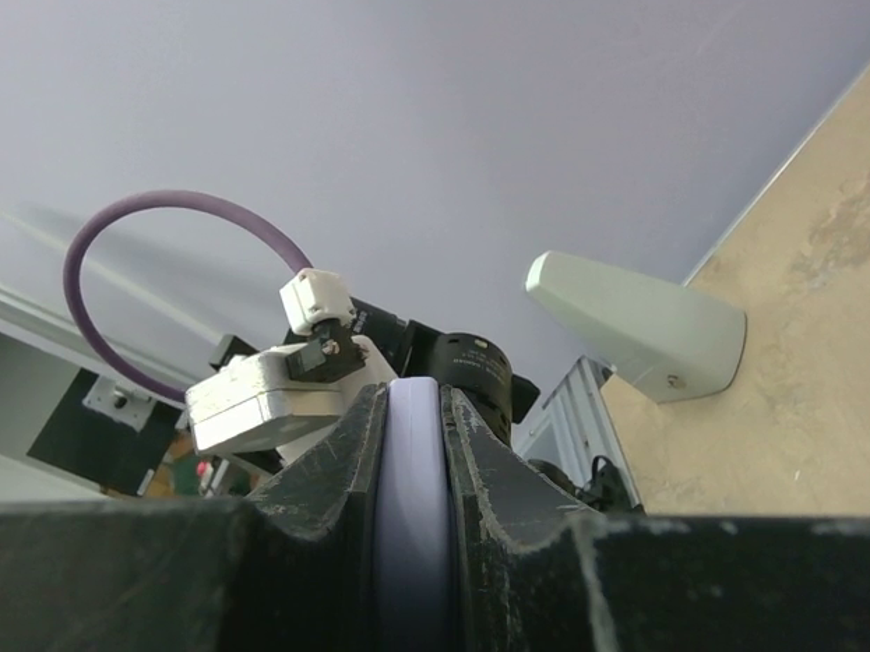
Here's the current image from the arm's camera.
Please tell me how long the white stand at pixel column 655, row 327 is. 8.0 inches
Grasp planning: width of the white stand at pixel column 655, row 327? 3.9 inches
